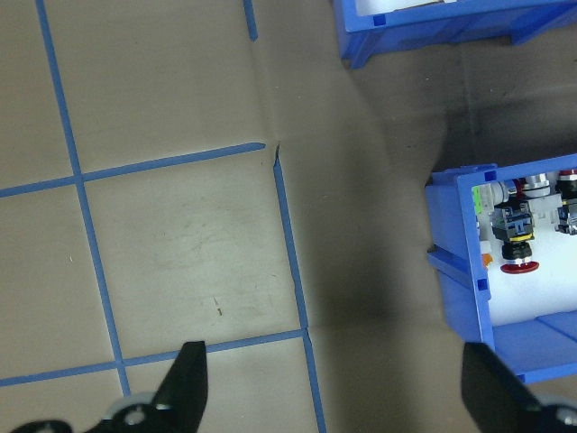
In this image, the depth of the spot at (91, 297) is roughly 520 mm.
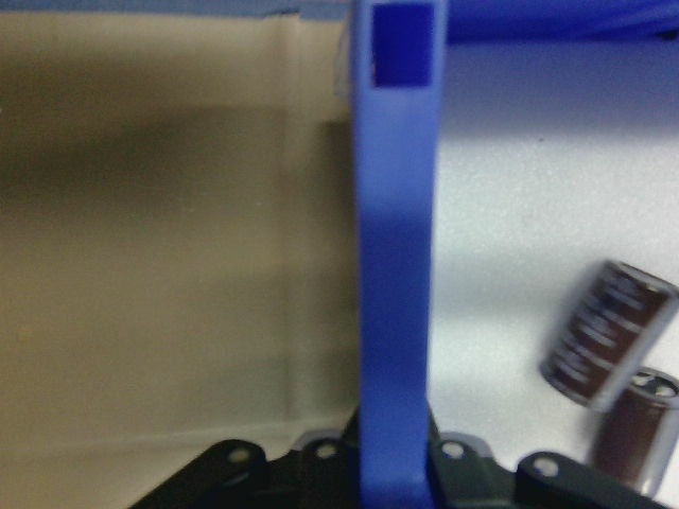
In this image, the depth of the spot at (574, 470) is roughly 104 mm.
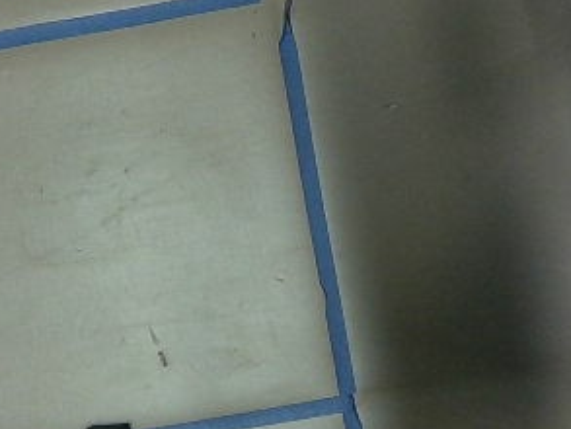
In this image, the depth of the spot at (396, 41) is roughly 487 mm.
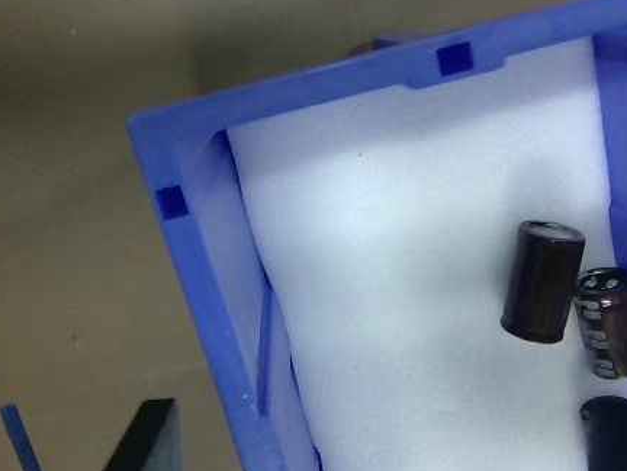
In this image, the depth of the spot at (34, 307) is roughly 356 mm.
